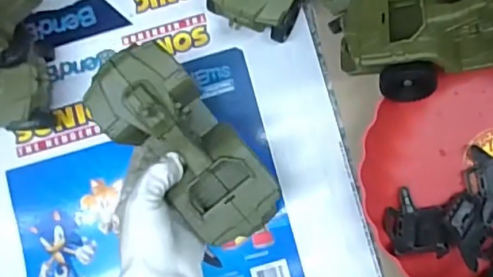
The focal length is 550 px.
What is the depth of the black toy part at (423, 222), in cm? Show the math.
Endpoints: (383, 224), (447, 224)
Physical size ≈ 5.7 cm
Size in pixels = 447 - 383 = 64 px
Depth = focal length · physical size / size in pixels = 550 · 5.7 / 64 = 49.0 cm
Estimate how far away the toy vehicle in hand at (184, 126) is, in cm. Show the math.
Endpoints: (107, 61), (260, 230)
Physical size ≈ 18.9 cm
Size in pixels = √((260 - 107)² + (230 - 61)²) = 228 px
Depth = focal length · physical size / size in pixels = 550 · 18.9 / 228 = 45.6 cm
